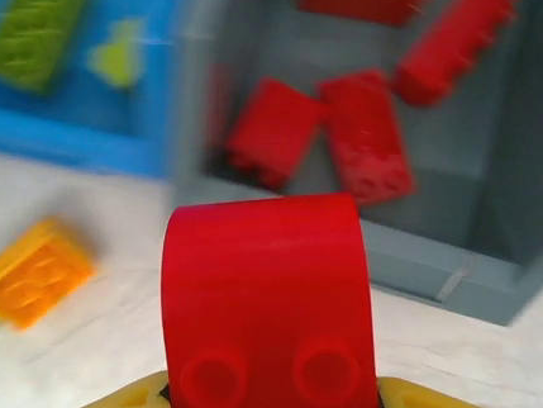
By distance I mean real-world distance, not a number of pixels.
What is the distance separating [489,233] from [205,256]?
19.0 cm

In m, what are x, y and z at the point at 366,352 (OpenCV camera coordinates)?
(0.014, 0.023, 0.075)

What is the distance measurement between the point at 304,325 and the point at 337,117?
177 millimetres

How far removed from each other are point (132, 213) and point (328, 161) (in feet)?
0.346

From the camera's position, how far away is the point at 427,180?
25.8 centimetres

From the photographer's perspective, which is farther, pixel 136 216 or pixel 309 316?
pixel 136 216

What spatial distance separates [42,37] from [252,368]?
0.744 ft

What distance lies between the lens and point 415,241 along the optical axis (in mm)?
199

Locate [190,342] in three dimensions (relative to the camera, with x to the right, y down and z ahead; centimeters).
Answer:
(-1.2, 2.1, 7.6)

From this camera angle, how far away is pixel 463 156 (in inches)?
10.21

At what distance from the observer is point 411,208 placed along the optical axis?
25.7cm

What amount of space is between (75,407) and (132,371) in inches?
1.35

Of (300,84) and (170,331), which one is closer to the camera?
(170,331)

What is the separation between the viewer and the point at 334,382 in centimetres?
7.5

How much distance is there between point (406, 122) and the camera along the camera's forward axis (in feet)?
0.857

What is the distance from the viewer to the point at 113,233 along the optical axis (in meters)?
0.259

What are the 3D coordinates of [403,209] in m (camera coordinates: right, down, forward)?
(0.068, 0.003, 0.256)

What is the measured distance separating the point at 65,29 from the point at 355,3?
5.73 inches

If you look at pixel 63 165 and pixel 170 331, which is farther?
pixel 63 165

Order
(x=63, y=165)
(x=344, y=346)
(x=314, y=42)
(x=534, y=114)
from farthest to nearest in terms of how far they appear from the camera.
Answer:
(x=314, y=42) > (x=63, y=165) > (x=534, y=114) > (x=344, y=346)

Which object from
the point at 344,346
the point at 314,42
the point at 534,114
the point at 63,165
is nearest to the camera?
the point at 344,346

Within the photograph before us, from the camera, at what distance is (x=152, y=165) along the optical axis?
202 millimetres

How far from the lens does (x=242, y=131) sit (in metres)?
0.228
